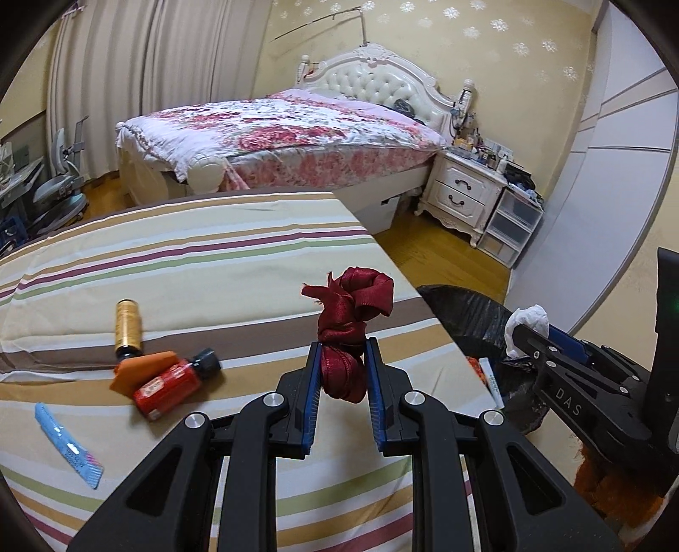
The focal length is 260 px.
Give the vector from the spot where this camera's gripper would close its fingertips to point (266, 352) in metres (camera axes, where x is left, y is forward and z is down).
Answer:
(0.059, 0.060, 0.017)

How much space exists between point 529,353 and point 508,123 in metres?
2.202

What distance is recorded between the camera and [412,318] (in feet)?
0.801

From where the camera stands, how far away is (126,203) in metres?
1.414

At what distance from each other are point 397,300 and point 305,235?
13.7cm

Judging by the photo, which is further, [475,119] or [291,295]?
[475,119]

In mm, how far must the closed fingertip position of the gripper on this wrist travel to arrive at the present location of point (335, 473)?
85

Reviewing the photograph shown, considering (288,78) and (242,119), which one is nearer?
(242,119)

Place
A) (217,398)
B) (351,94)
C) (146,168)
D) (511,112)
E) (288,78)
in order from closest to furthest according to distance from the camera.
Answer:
(217,398), (146,168), (511,112), (351,94), (288,78)

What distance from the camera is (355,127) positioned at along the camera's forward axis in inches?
41.40

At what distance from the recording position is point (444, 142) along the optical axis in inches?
59.35

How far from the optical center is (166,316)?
0.192 m

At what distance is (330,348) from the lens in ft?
0.364

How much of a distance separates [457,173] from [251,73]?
2.672 meters

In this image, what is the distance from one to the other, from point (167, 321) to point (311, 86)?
2.958m

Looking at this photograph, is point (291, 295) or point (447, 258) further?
point (447, 258)

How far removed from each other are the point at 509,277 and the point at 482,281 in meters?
0.298

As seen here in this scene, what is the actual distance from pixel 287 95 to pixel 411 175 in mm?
1527

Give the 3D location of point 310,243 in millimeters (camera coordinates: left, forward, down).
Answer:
(39, 301, -50)

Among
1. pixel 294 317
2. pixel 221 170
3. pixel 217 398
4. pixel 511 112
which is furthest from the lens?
pixel 511 112

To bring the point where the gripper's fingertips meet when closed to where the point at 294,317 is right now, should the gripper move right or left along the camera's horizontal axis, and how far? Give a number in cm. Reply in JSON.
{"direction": "left", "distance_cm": 4.1}

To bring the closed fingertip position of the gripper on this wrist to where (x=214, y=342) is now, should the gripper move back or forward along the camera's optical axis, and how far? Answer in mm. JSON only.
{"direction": "forward", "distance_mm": 56}

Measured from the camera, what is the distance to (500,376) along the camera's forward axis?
0.357 m

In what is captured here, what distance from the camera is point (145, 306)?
0.630 feet

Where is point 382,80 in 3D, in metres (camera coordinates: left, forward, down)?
(-0.353, 1.777, -1.836)

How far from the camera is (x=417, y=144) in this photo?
1.301 metres

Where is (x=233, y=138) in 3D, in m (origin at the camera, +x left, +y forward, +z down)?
(0.303, 0.589, -0.405)
